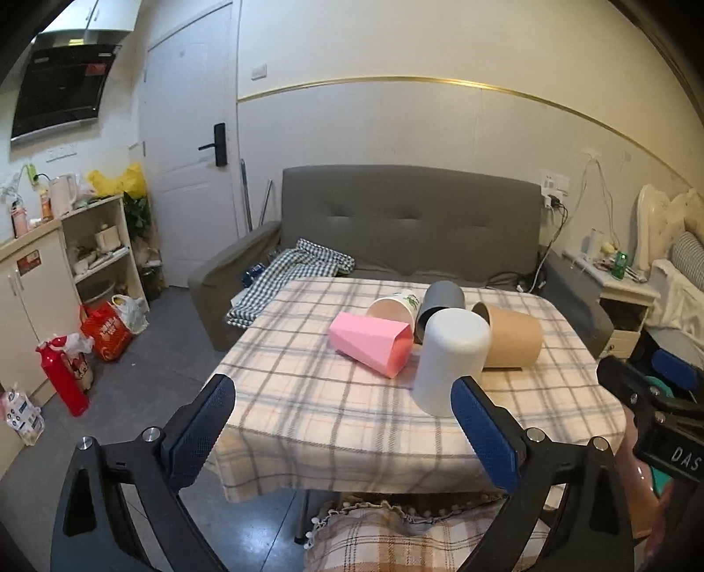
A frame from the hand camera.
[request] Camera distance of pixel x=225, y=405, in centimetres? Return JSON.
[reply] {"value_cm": 9.4}
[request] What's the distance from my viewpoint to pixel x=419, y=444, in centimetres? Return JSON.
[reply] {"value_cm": 23.0}
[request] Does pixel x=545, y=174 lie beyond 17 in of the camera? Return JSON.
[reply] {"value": true}
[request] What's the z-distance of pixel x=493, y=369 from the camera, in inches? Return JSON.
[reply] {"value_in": 12.4}
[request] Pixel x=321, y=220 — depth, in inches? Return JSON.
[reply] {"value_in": 44.6}
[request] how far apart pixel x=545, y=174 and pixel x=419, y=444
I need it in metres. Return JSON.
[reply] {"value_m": 1.271}
